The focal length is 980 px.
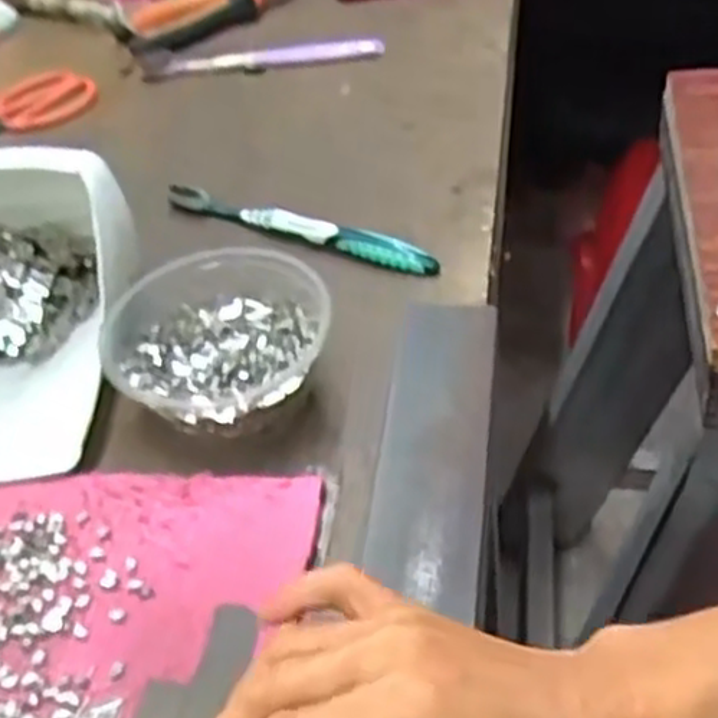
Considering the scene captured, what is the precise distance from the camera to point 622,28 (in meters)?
1.294

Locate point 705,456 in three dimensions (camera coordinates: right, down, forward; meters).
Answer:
(0.208, 0.059, 0.585)

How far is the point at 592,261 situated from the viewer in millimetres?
1373

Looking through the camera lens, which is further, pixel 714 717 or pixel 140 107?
pixel 140 107

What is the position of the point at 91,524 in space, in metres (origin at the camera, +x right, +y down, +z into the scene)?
(-0.117, 0.072, 0.431)

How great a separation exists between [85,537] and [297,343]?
13.0 cm

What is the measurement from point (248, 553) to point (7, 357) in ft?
0.627

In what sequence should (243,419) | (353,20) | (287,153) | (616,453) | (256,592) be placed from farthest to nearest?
(616,453)
(353,20)
(287,153)
(243,419)
(256,592)

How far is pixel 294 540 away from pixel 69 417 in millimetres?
133

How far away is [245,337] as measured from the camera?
486 mm

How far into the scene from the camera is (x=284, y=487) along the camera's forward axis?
434mm

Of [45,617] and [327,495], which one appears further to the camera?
[327,495]

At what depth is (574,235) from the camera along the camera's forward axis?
1468 millimetres

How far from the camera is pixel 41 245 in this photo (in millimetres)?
545

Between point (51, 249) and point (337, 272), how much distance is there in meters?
0.160

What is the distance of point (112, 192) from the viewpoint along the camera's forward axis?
513mm

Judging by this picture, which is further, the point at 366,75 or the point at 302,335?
the point at 366,75

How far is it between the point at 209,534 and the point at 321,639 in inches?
4.41

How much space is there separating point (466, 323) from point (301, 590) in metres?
0.188

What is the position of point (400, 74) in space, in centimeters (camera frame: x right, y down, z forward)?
(3.0, -20.6, 70.7)

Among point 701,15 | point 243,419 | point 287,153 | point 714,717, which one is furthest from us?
point 701,15

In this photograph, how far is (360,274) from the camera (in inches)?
21.59

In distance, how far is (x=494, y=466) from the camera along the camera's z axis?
1248 millimetres
